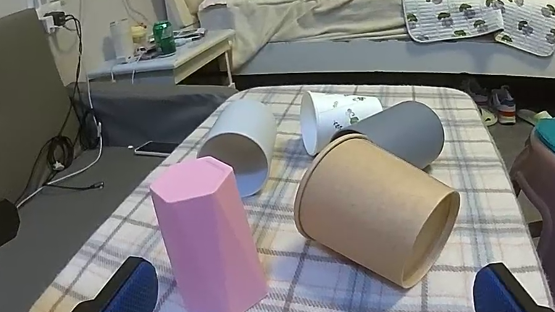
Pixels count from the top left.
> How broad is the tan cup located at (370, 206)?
Something like 0.076 m.
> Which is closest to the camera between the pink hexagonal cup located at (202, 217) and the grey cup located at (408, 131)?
The pink hexagonal cup, by the look of it.
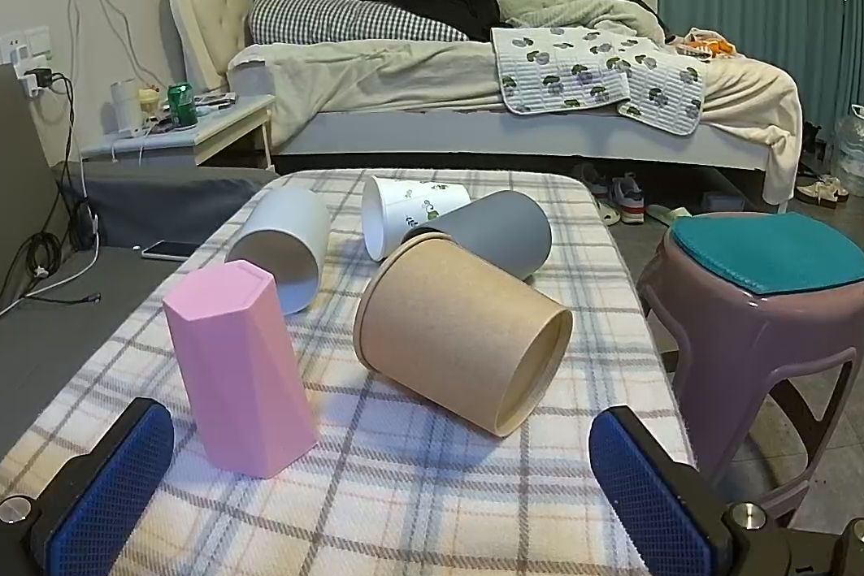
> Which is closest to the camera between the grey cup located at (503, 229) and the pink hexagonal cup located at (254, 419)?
The pink hexagonal cup, by the look of it.
